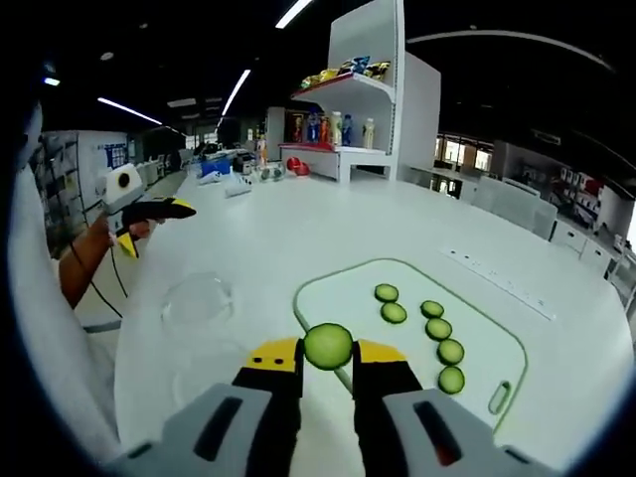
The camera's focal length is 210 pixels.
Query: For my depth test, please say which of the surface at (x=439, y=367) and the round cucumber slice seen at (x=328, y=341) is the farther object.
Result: The surface at (x=439, y=367)
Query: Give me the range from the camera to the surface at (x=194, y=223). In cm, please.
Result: 45.6 cm
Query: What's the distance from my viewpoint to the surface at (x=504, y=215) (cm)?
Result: 72.0 cm
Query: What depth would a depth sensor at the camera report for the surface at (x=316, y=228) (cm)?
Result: 46.0 cm
